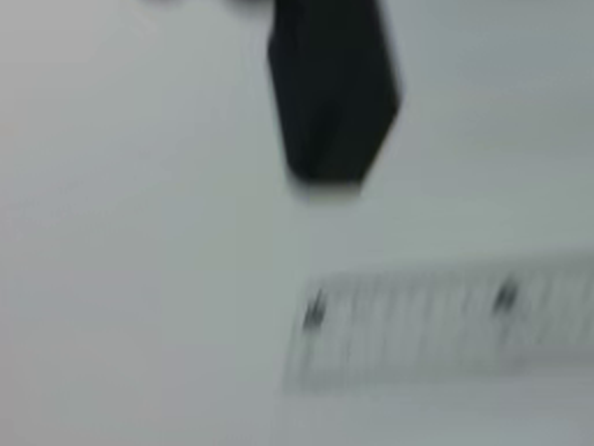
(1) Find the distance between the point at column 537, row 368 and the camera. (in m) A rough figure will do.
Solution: Around 0.33 meters.
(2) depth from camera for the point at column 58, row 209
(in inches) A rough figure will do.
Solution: About 16 inches.
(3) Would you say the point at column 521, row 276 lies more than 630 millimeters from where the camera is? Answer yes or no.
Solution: No.
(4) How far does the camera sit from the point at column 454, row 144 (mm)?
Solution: Its depth is about 370 millimeters.
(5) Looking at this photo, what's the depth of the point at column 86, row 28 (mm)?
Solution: Around 436 millimeters.
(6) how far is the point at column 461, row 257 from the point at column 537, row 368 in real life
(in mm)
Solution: Close to 38 millimeters.
